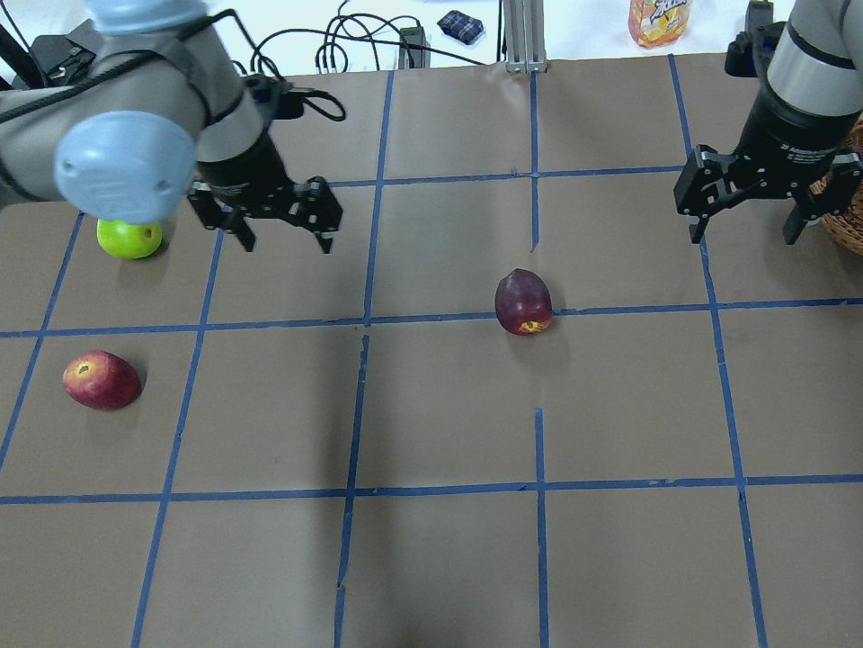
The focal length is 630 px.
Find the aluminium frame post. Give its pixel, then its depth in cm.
(523, 20), 97.3 cm
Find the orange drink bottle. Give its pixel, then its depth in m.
(652, 23), 1.144 m
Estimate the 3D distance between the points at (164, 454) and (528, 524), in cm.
49.0
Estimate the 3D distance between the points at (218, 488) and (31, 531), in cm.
24.2
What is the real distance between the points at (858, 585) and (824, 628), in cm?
6.4
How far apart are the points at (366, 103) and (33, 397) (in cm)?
65.8
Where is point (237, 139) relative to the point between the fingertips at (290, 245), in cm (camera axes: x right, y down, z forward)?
1.8, -7.1, -17.4
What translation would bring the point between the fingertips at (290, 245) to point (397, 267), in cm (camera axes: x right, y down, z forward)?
8.2, 0.8, 20.7
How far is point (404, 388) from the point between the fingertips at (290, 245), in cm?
24.3
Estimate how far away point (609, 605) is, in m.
0.722
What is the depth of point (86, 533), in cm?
79.4
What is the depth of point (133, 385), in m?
0.853
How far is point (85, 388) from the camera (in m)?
0.805
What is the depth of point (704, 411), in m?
0.814
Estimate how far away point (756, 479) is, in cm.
77.4
